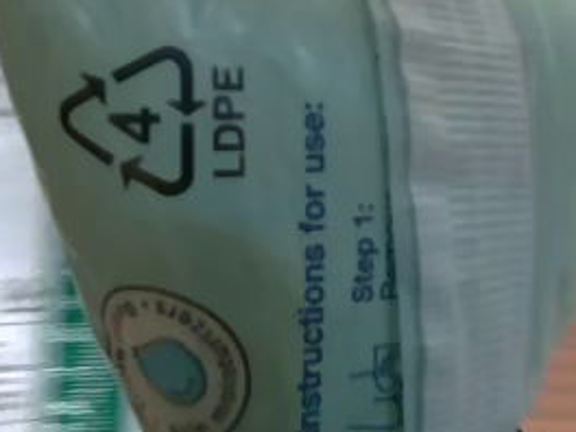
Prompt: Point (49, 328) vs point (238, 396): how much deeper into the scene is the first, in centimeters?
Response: 9.5

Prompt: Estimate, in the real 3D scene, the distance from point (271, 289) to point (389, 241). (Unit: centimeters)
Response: 1.2

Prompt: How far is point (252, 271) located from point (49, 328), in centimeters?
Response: 10.9

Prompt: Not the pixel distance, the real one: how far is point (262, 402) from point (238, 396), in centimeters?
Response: 0.2

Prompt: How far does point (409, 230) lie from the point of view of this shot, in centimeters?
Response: 7.0

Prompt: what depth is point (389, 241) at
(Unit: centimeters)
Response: 6.9

